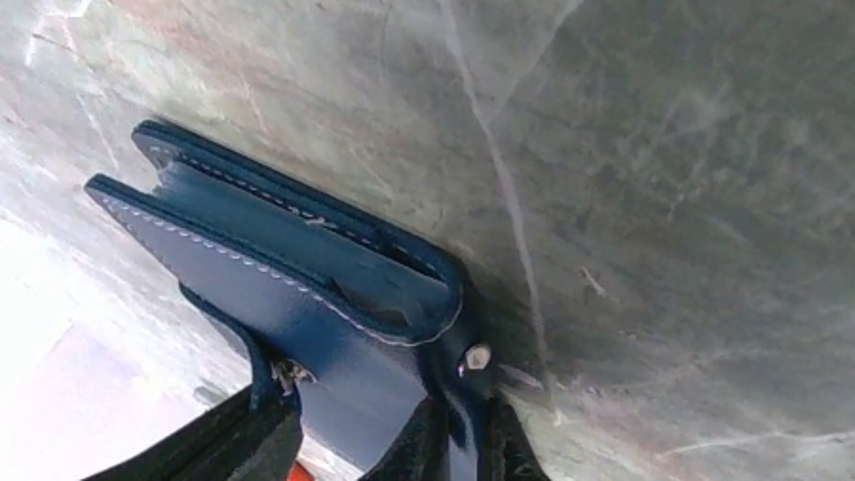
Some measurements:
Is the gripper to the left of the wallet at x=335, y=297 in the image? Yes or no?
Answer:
no
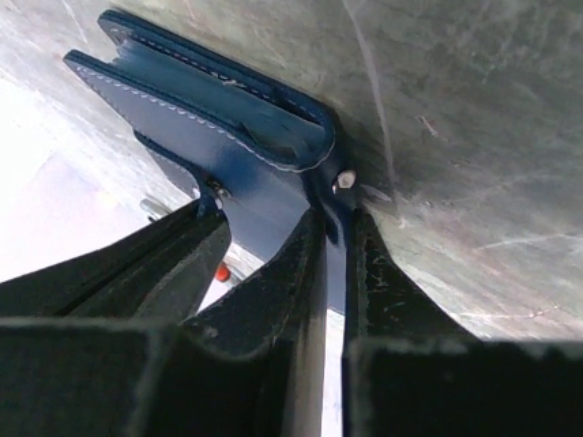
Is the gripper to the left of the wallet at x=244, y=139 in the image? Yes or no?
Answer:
no
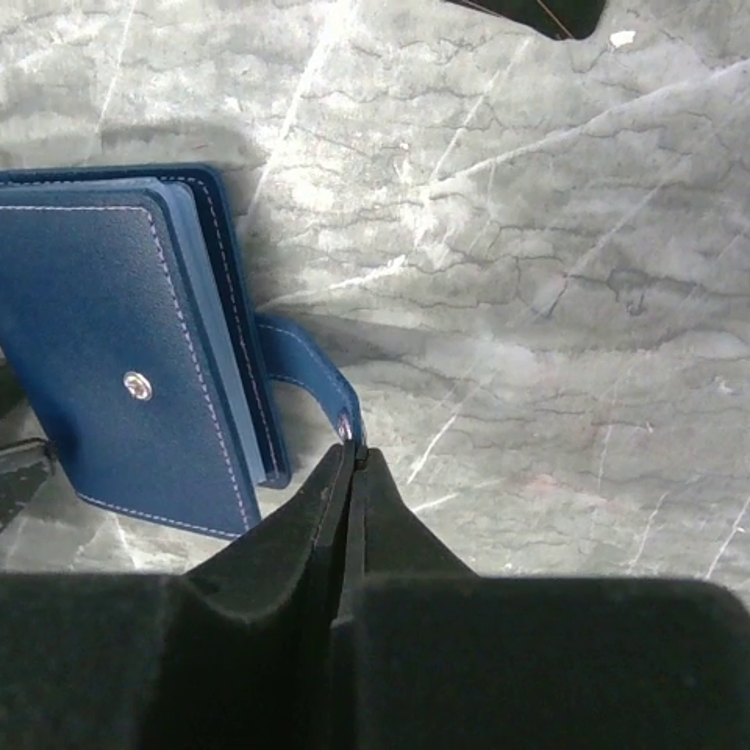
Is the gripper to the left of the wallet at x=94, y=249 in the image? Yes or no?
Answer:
no
